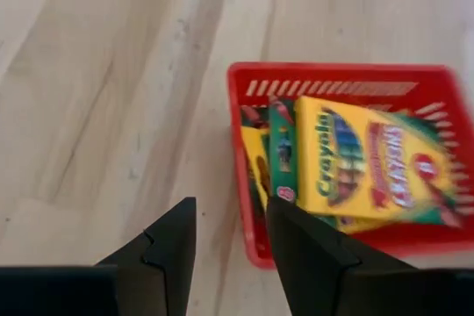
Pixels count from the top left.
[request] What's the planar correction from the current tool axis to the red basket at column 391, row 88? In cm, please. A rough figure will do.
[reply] 12 cm to the right / 3 cm up
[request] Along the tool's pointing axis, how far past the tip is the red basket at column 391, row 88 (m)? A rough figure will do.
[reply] roughly 0.11 m
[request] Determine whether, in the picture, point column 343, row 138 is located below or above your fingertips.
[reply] above
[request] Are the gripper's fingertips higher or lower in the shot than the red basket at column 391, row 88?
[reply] lower
